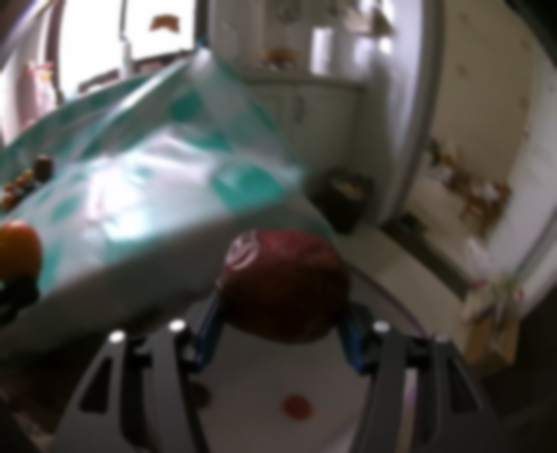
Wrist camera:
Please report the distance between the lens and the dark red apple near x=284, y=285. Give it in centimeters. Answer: 8.2 cm
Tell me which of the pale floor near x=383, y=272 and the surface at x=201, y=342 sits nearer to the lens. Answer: the surface at x=201, y=342
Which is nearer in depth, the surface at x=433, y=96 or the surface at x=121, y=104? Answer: the surface at x=121, y=104
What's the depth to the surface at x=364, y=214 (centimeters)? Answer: 123.9 cm
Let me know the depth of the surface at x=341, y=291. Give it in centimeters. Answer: 8.7 cm
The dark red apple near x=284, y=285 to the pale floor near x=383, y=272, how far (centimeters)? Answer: 103.7 cm
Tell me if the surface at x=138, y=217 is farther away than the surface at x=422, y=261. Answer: no
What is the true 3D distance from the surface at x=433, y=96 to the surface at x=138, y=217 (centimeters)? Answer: 125.8 cm
